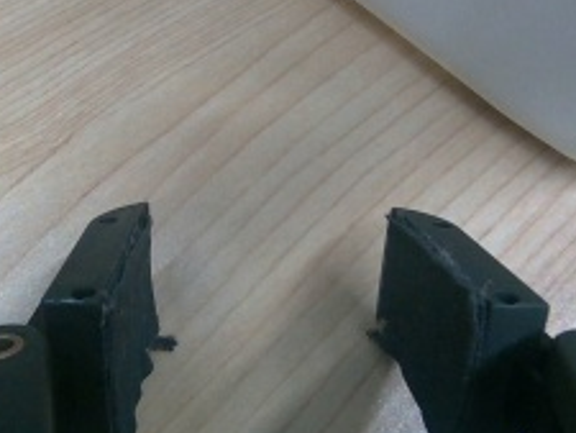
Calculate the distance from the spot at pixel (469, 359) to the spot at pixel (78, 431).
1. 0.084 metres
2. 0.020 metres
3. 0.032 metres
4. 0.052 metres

4

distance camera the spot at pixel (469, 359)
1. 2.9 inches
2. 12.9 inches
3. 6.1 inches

1

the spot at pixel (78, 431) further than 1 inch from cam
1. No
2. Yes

2

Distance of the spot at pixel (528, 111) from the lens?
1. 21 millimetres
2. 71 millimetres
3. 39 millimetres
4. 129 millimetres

4

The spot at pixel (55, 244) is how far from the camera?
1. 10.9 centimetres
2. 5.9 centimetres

1

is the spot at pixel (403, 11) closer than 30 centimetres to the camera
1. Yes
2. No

1

